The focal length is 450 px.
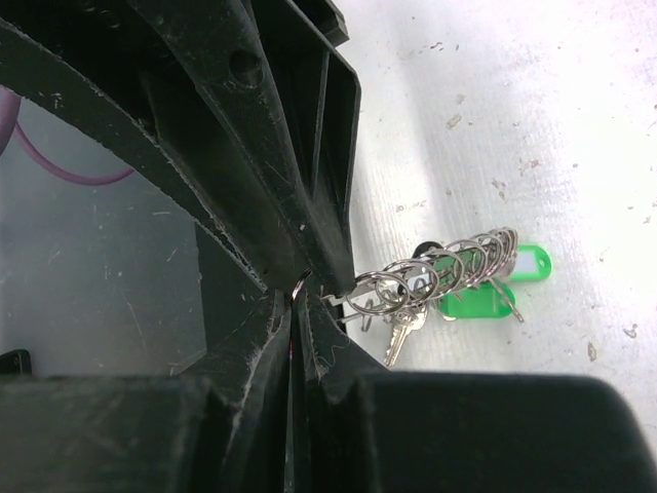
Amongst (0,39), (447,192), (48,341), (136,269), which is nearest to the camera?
(0,39)

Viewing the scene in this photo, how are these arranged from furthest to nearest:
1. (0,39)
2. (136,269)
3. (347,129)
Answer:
1. (136,269)
2. (347,129)
3. (0,39)

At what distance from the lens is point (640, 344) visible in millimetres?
266

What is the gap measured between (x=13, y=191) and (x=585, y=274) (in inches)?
25.67

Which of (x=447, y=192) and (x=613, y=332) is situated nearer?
(x=613, y=332)

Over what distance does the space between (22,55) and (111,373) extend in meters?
0.42

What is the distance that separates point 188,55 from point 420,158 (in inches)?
9.94

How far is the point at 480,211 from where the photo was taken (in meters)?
0.31

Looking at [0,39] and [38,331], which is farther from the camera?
[38,331]

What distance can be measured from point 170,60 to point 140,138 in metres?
0.03

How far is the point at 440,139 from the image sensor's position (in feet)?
1.08

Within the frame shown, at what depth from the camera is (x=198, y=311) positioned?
408mm

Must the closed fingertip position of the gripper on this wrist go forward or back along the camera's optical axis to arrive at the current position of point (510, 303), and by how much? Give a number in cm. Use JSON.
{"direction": "forward", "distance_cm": 14.5}

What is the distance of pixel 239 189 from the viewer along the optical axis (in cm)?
13.2

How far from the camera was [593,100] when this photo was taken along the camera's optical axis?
0.951 ft

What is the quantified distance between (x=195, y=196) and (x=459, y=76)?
256mm

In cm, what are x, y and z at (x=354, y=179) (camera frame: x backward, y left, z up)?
(-35.5, -2.0, 5.3)

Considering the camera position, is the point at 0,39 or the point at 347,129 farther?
the point at 347,129

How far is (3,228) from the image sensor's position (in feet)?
1.87

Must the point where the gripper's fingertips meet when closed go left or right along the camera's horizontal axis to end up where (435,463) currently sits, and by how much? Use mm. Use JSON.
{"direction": "right", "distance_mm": 20}

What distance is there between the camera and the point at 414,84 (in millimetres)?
342

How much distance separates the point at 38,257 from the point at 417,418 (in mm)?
615

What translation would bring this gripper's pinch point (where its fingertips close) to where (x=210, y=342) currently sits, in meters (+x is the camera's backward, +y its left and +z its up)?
(-0.248, 0.094, -0.069)

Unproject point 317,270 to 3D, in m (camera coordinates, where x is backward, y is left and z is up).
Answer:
(-0.143, 0.004, -0.008)

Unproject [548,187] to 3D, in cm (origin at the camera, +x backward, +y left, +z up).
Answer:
(-29.5, -14.1, 3.8)

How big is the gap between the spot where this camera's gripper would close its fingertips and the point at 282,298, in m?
0.01

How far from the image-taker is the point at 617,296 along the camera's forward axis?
27.4cm
